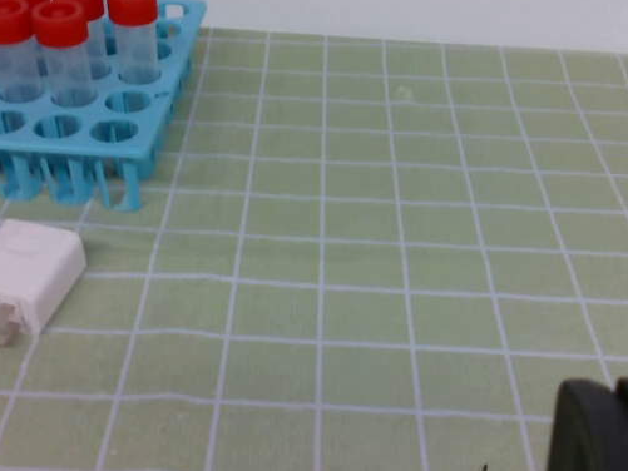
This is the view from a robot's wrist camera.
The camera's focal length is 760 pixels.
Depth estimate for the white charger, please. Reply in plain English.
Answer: I'd estimate 14.6 in.
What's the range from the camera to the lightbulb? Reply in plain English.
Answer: I can't tell, because I don't see any lightbulb.
